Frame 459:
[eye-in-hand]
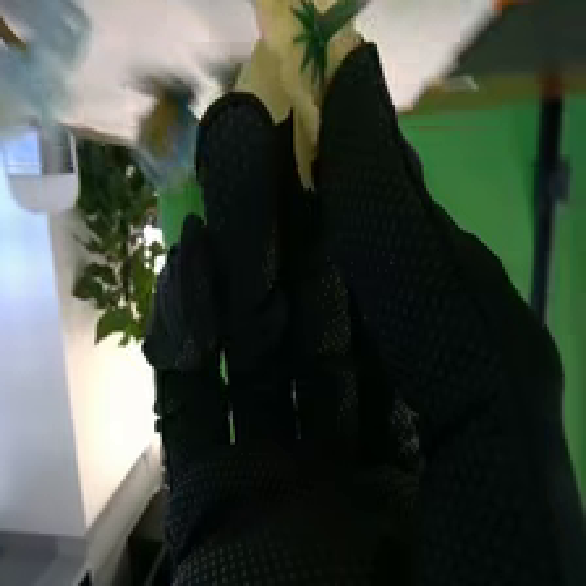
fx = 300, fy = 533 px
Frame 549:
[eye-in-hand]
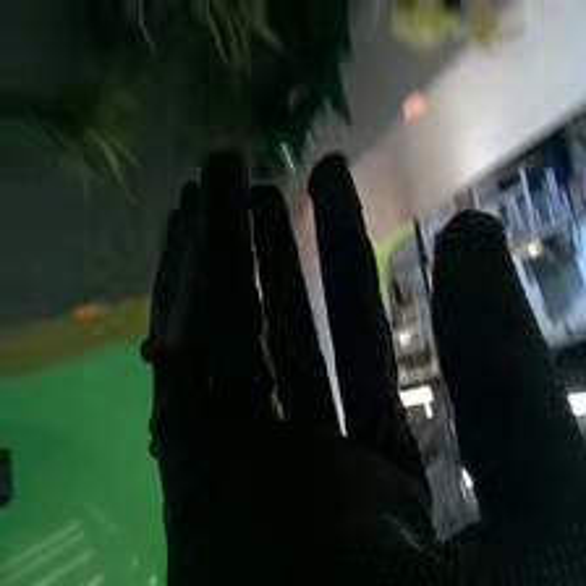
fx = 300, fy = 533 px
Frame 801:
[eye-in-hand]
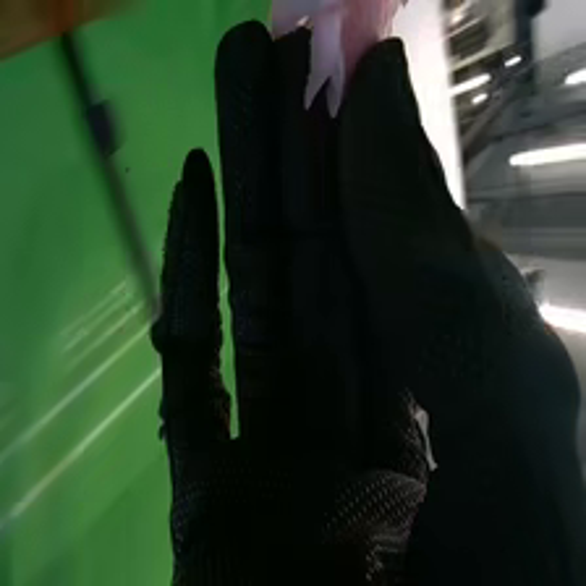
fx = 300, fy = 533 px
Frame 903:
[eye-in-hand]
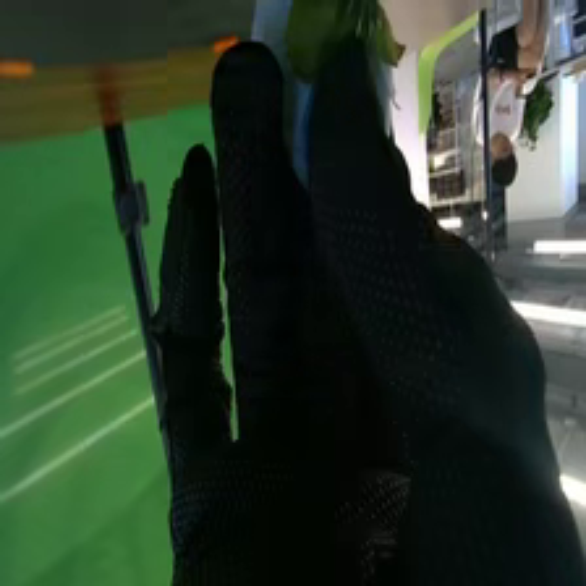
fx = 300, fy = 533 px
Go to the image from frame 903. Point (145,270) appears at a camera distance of 0.37 meters.
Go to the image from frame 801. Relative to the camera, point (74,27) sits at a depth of 0.31 meters.
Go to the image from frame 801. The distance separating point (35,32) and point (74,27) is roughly 0.03 meters.
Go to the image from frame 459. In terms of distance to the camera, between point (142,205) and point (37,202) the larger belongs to point (142,205).
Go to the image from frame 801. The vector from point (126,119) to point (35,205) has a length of 0.11 meters.
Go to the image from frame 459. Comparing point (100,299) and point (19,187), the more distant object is point (100,299).
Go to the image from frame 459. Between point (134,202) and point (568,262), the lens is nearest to point (568,262).
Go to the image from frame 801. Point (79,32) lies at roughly 0.32 meters from the camera.
